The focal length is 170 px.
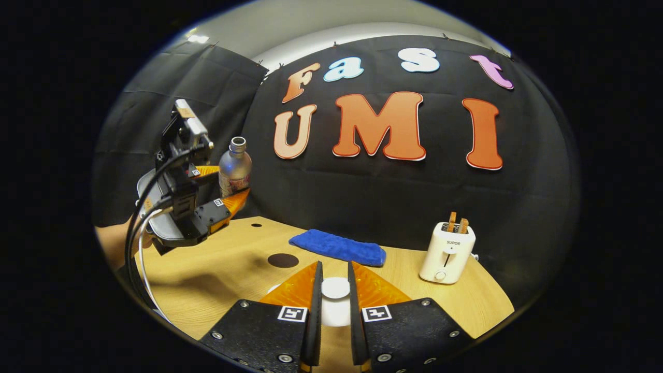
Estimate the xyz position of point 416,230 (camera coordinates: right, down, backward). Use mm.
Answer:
(304, 166, -534)

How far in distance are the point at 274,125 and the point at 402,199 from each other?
810 millimetres

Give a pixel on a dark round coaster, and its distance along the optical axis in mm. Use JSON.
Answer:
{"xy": [283, 260], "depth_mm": 447}

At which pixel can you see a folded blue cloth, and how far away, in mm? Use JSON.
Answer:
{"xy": [339, 247], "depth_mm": 548}

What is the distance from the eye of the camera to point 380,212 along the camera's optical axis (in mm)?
594

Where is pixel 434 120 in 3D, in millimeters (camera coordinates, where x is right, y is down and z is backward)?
(344, -270, -440)

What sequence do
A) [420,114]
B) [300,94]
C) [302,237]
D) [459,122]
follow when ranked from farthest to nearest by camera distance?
[300,94] → [302,237] → [420,114] → [459,122]

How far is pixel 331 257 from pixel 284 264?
0.531 ft

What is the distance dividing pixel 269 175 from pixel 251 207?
0.292 metres

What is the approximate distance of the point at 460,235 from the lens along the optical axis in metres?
0.290

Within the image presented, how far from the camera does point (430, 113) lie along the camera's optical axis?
44.2 centimetres

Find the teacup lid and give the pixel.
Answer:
[335,287]

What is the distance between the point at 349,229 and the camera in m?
0.660

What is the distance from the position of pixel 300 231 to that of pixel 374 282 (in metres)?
0.667

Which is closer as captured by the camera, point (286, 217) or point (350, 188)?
point (350, 188)

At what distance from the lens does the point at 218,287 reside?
0.240 metres

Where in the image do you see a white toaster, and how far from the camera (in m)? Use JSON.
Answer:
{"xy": [448, 251], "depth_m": 0.287}

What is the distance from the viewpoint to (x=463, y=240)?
0.275 m

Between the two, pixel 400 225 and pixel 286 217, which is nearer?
pixel 400 225

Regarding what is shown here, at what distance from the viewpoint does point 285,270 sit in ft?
1.275

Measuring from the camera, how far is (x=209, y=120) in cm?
78.1
